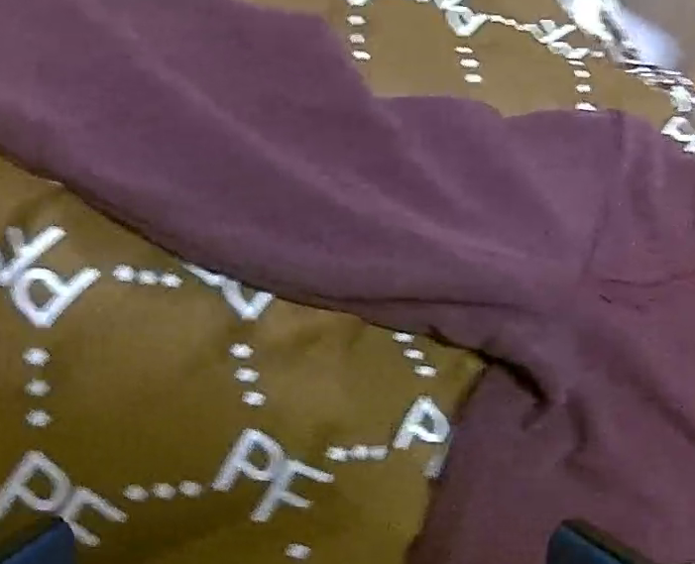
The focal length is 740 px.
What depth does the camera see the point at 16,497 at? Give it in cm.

That's 18.4 cm.

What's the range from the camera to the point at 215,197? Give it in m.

The point at 215,197 sits about 0.246 m away.

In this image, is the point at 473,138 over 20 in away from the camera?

No.

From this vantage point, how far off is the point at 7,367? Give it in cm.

Roughly 19.5 cm from the viewpoint.

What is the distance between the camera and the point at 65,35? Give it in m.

About 0.224 m from the camera.

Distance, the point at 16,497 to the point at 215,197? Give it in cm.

Roughly 11.7 cm in a straight line.

